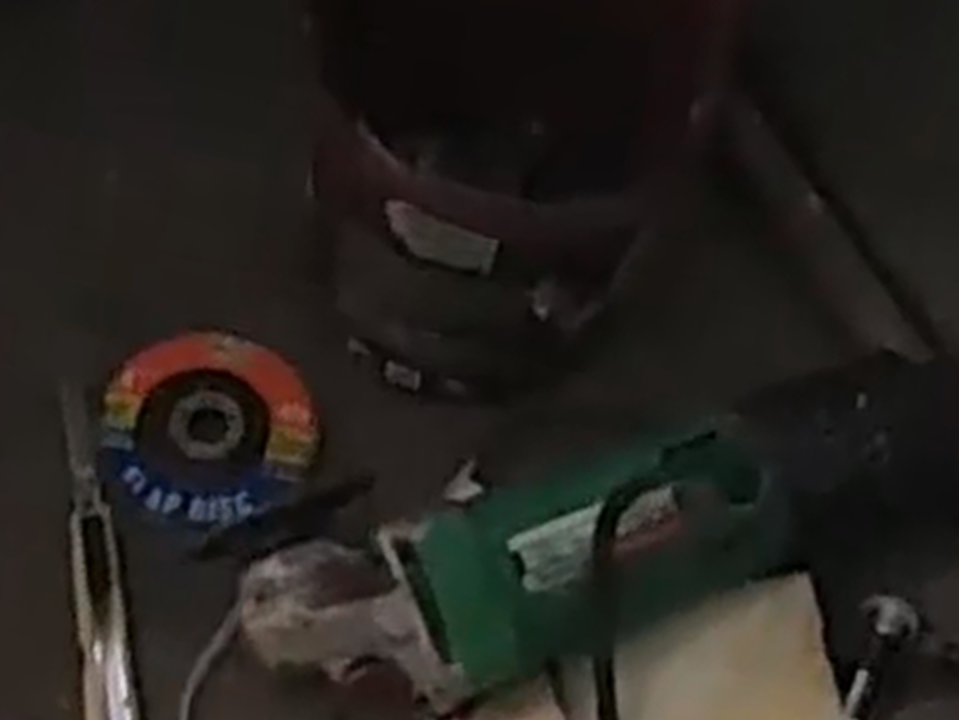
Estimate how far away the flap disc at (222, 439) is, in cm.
68.1
